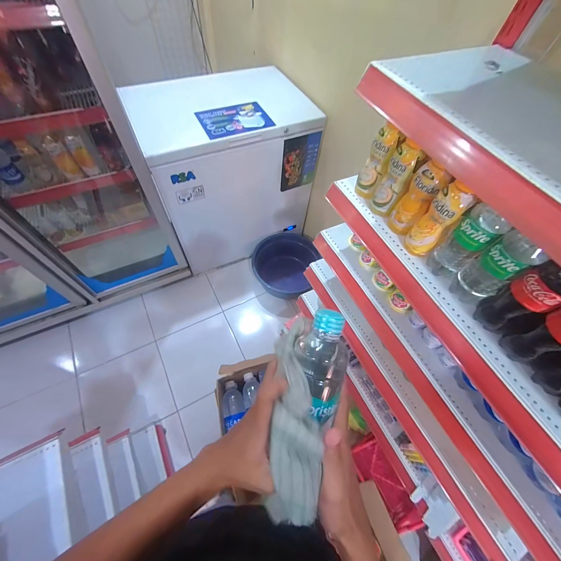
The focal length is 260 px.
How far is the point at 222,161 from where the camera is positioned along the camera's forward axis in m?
1.119

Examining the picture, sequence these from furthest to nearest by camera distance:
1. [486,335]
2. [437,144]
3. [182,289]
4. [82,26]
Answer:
[182,289] → [82,26] → [486,335] → [437,144]

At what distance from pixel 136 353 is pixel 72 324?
1.234ft

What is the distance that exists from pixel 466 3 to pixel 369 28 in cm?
58.6

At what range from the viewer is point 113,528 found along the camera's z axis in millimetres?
280

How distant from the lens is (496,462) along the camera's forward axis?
516 mm

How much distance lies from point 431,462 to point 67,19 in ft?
4.623

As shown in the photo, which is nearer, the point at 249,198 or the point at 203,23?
the point at 249,198

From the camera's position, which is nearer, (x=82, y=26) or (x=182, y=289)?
(x=82, y=26)

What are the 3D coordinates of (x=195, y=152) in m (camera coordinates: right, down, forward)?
(-0.339, -0.507, 1.033)

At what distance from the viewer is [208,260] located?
63.13 inches

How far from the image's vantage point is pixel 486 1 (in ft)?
2.006

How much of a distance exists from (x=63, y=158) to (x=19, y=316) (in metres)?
0.888

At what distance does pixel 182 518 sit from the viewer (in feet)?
0.918

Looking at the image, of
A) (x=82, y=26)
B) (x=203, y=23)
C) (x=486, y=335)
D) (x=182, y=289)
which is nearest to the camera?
(x=486, y=335)

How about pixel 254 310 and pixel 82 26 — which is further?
pixel 254 310

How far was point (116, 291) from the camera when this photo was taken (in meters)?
1.444

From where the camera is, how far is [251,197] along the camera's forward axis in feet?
4.458

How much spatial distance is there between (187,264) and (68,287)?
1.917 feet

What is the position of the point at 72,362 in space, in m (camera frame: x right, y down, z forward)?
(-1.150, 0.455, 1.440)

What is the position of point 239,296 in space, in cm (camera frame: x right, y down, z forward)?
(-26.2, 10.3, 166.4)

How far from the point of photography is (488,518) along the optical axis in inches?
24.18

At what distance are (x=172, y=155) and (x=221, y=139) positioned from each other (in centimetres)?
20.7
